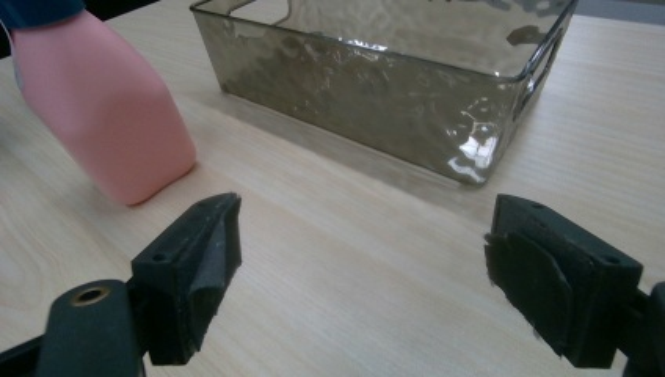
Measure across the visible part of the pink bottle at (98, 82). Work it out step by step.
Actual span ~ 6.3 cm
Edges: (48, 126), (136, 50)
Span in the image = sqrt((136 - 48)**2 + (126 - 50)**2) = 116 px
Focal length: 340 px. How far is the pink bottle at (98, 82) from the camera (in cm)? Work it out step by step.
Distance from the camera = focal length * actual span / span in the image = 340 * 6.3 / 116 = 18.5 cm
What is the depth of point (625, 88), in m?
0.284
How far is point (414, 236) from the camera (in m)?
0.197
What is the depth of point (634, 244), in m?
0.183
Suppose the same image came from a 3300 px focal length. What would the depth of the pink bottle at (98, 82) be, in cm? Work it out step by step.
Distance from the camera = focal length * actual span / span in the image = 3300 * 6.3 / 116 = 179.2 cm
